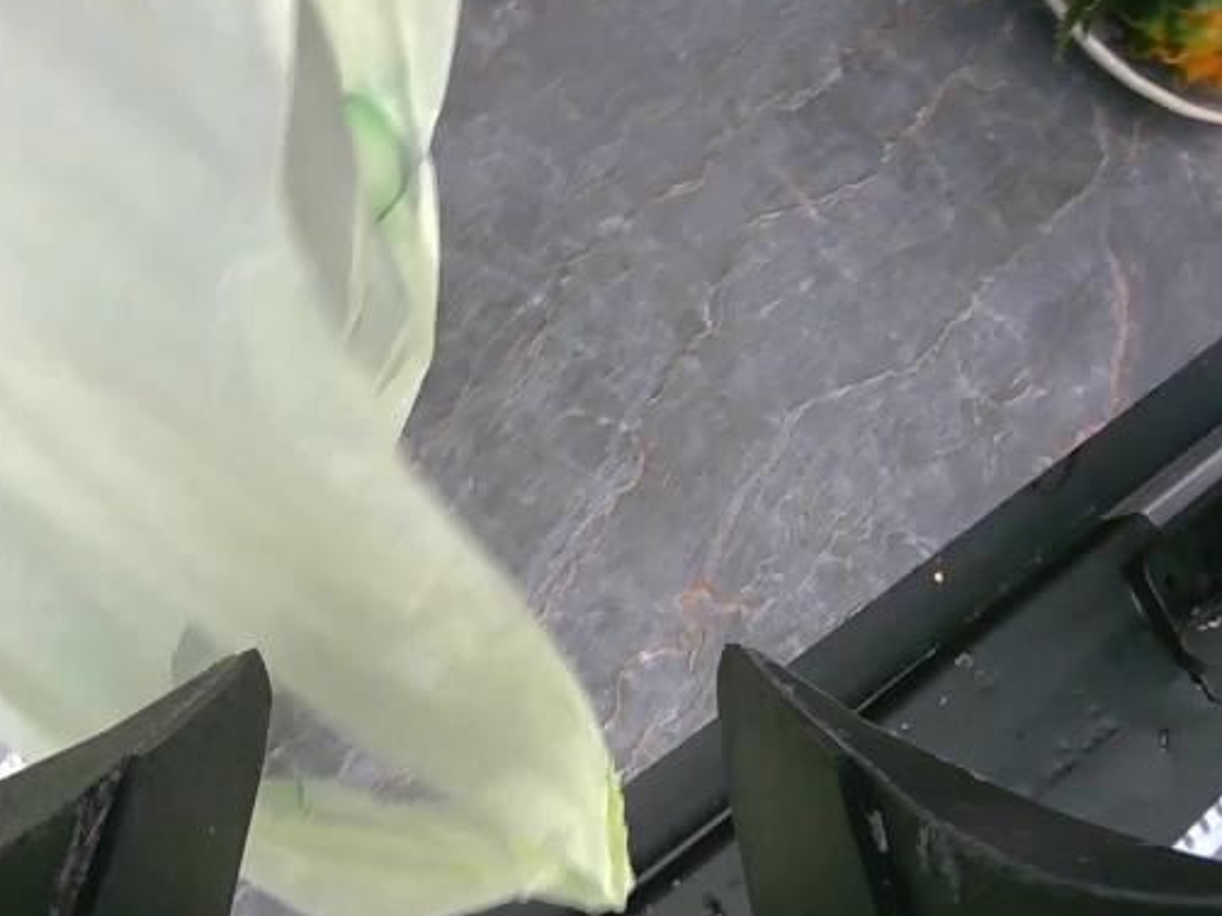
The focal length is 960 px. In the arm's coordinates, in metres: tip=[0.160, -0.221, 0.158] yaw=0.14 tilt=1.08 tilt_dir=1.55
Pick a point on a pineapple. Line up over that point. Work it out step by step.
Pineapple: at (1201, 25)
Going straight down, the gripper lands at: (355, 704)
Error right in the image ≈ 0.303 m
Error up in the image ≈ 0.252 m
Image right, in the arm's axes = (cos(yaw), sin(yaw)) = (cos(0.14), sin(0.14)) = (0.990, 0.140)
Image up, in the arm's axes = (-sin(yaw), cos(yaw)) = (-0.140, 0.990)
Move = error right × image right + error up × image up = 0.303 × (0.990, 0.140) + 0.252 × (-0.140, 0.990) = (0.265, 0.292) m
New position = tip + move = (0.160, -0.221) + (0.265, 0.292) = (0.425, 0.071) m
Distance to move = √(0.265² + 0.292²) = 0.394 m
Lined up to begin with (within 0.02 m)? 0.394 ≥ 0.02, so no
